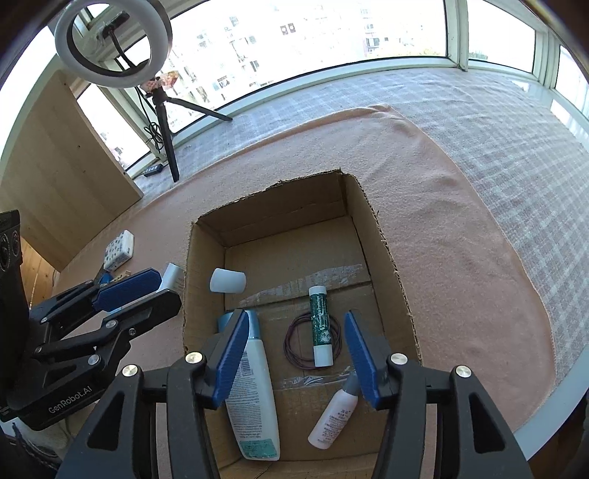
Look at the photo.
Prompt: I want the depth gap: how far behind the spot at pixel column 279, row 410 is the spot at pixel column 223, row 84?
A. 7.1 centimeters
B. 12.9 centimeters
C. 23.4 centimeters
D. 3.9 centimeters
Response: C.

Prompt: Identify the one closer to the camera: the spot at pixel column 281, row 383 or the spot at pixel column 292, row 293.
A. the spot at pixel column 292, row 293
B. the spot at pixel column 281, row 383
Response: B.

Prompt: I want to know how far the spot at pixel column 410, row 299 is from the camera.
A. 19.2 centimeters
B. 11.6 centimeters
C. 51.9 centimeters
D. 31.5 centimeters
Response: A.

Prompt: Distance of the spot at pixel column 296, row 318 from the lens?
A. 12.9 centimeters
B. 21.0 centimeters
Response: B.

